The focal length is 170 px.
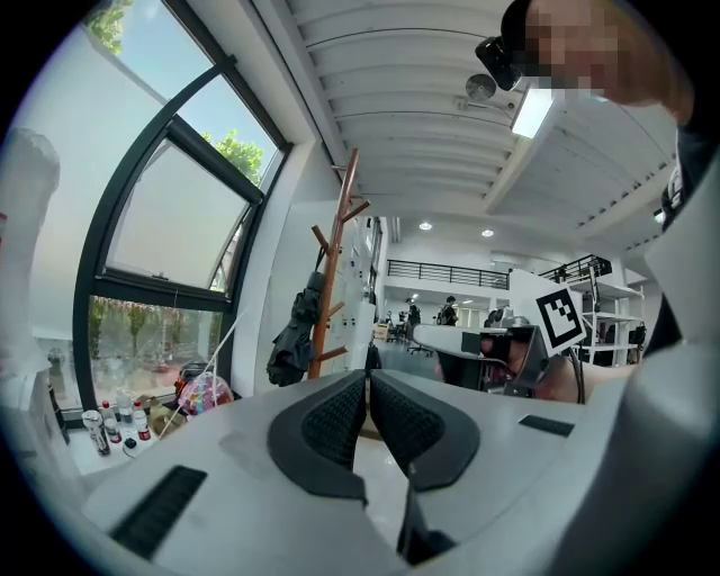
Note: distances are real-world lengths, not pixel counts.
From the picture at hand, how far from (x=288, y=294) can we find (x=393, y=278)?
3634mm

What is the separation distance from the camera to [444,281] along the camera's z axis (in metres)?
4.319

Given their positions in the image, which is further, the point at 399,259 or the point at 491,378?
the point at 399,259

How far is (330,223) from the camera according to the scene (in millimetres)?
1005

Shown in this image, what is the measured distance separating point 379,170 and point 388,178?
0.175 meters

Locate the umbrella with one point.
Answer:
(295, 332)

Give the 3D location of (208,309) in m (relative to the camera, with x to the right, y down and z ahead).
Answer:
(-0.974, 0.142, 0.856)

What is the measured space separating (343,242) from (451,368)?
1.051 metres

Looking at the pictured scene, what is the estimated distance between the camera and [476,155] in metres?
1.315

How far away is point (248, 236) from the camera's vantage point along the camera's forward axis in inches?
42.57

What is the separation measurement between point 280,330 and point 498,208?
2900mm

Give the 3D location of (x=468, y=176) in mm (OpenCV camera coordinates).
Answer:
(1268, -1339, 1625)

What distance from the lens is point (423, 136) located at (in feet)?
4.219

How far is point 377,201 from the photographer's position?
2347 millimetres

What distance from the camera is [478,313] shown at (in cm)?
462.9

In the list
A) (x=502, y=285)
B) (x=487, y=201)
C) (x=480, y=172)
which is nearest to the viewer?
(x=480, y=172)

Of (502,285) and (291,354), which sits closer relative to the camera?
(291,354)

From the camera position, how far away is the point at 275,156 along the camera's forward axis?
1207 millimetres

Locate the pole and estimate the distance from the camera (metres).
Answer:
(331, 260), 0.452 metres
